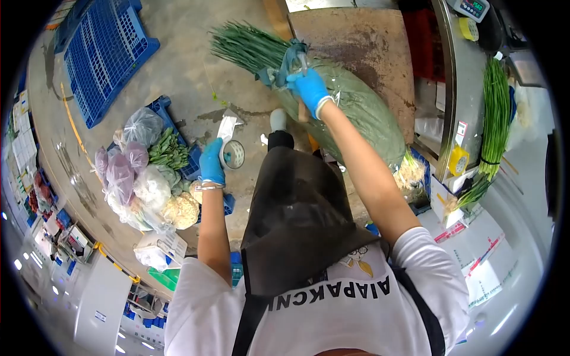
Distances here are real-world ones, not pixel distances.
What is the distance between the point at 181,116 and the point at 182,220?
80.8 centimetres

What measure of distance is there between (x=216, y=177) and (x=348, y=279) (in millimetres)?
360

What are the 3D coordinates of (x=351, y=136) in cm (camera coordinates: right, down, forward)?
(13.6, -7.5, 32.8)

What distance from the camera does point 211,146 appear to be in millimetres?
465

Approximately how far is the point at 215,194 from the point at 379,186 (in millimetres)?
365

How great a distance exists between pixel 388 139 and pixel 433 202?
122.7cm

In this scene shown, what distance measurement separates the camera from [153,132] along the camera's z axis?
904mm

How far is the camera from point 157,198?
0.974m

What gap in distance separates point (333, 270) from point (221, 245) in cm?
28.4

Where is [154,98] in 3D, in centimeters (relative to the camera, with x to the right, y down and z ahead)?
(-97.4, -60.0, 105.5)

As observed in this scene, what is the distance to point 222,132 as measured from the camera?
47.6 cm

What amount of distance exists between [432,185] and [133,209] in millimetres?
2120

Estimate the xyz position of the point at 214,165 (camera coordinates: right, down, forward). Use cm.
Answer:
(-16.7, -2.6, 43.4)

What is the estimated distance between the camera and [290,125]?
1174 millimetres

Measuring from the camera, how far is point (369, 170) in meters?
0.310

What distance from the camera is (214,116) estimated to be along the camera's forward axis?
3.847ft

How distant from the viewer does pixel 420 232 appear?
213 millimetres

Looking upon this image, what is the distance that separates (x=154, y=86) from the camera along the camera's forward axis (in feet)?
3.345
